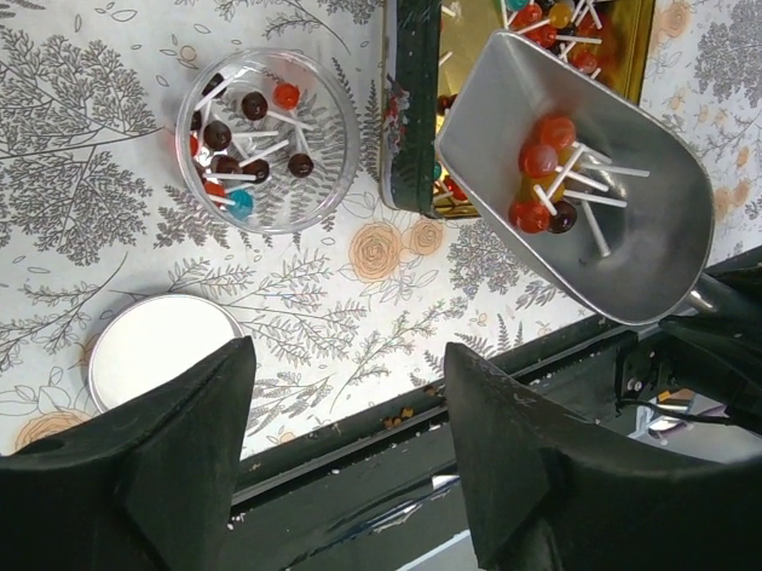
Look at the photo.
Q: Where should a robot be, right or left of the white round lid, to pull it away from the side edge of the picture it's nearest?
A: right
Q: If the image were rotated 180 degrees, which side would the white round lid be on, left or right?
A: right
